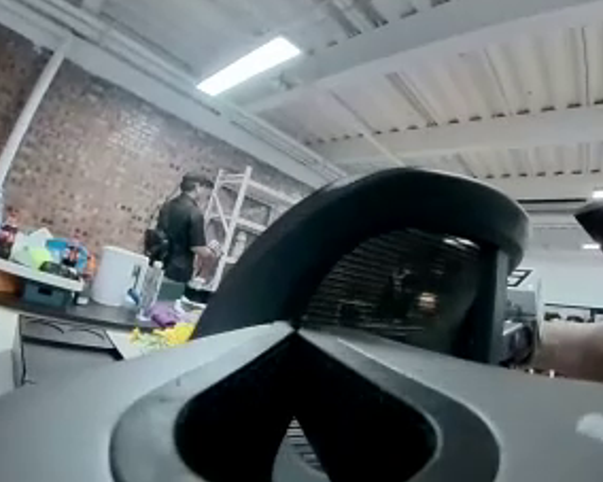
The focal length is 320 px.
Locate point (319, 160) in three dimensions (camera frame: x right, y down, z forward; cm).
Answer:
(25.7, -111.8, 435.8)

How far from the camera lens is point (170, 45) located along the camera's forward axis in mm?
2922

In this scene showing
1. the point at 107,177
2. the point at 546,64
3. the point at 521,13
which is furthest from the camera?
the point at 107,177

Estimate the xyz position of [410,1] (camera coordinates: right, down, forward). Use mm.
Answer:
(799, -1653, 1795)

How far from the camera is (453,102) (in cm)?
291.5

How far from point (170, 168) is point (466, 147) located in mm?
3325

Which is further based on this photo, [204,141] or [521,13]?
[204,141]

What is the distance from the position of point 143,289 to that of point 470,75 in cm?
296.4

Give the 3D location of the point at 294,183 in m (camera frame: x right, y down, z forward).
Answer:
(-0.108, -0.846, 4.701)

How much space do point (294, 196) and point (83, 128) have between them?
9.624 ft

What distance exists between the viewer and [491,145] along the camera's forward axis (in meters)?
3.027

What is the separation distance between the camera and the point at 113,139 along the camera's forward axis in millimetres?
2859

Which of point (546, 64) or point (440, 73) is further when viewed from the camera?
point (440, 73)

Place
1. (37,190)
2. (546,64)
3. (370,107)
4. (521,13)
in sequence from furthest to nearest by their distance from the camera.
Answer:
(370,107) > (37,190) > (546,64) > (521,13)

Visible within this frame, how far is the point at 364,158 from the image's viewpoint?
4246mm

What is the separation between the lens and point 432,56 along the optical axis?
196.1 cm

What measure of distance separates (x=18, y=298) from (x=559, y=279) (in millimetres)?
5480

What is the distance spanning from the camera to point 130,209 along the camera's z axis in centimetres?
310.3

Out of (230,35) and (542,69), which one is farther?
(230,35)

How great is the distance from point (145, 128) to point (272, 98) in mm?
1434

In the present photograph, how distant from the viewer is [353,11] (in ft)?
6.642

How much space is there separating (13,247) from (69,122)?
2396 mm

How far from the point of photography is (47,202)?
2.524 m
